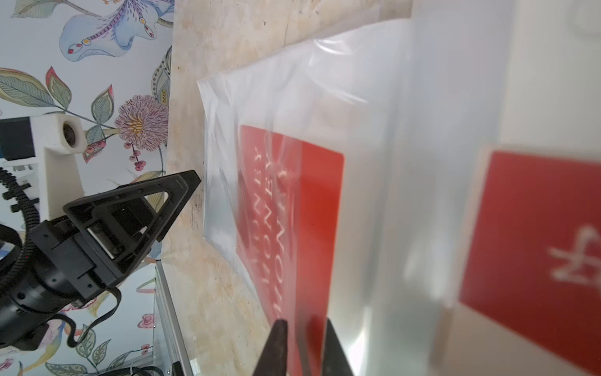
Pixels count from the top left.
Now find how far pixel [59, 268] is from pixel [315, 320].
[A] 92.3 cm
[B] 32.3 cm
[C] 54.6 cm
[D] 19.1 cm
D
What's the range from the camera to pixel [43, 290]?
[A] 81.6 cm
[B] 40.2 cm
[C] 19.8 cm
C
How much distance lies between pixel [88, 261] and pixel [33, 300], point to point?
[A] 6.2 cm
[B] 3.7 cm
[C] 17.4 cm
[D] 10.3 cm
A
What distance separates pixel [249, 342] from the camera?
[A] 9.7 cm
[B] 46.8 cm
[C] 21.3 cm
C
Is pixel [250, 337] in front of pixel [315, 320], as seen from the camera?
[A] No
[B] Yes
A
